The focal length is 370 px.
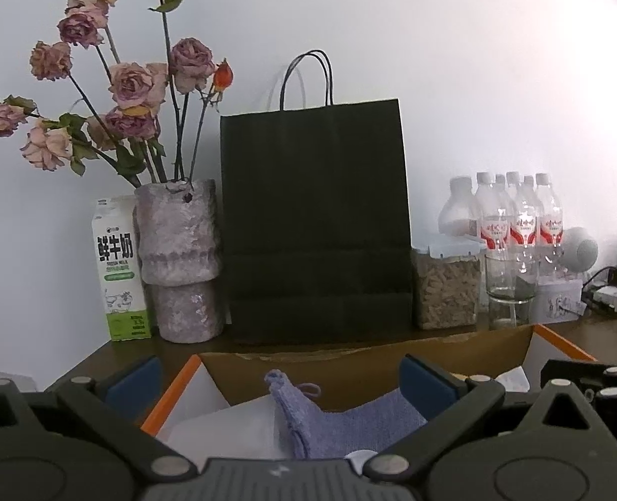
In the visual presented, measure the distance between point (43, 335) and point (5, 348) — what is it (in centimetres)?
17.0

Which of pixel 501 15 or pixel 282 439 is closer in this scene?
pixel 282 439

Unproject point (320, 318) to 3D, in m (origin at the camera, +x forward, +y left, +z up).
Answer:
(0.513, -0.017, -0.095)

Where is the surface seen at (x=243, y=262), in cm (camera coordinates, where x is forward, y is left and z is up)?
(51.1, 8.9, -1.7)

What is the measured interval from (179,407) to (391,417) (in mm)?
152

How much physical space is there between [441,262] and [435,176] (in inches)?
6.80

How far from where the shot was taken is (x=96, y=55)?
22.55 inches

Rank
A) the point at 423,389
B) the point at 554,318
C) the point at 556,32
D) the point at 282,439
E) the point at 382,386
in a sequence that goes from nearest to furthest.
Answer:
1. the point at 423,389
2. the point at 282,439
3. the point at 382,386
4. the point at 554,318
5. the point at 556,32

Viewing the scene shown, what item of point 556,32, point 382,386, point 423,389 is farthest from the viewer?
point 556,32

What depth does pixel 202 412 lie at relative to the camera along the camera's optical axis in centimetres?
27.4

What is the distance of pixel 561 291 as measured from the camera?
1.560 feet

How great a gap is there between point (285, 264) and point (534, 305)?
1.244 ft

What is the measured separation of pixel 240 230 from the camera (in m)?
0.506

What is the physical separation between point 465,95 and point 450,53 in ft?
0.262

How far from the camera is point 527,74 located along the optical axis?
1.819 ft

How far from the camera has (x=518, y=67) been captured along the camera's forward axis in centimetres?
55.3

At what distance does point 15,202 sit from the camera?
2.050ft

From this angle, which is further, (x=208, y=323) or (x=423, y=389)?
(x=208, y=323)

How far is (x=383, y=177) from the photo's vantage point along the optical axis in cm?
48.0

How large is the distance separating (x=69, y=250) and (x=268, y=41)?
54.8cm

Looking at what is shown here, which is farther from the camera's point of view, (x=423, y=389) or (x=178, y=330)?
(x=178, y=330)

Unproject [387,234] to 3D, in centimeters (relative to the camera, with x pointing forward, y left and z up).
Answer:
(49.1, -10.5, 2.2)

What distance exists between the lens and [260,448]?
0.564ft
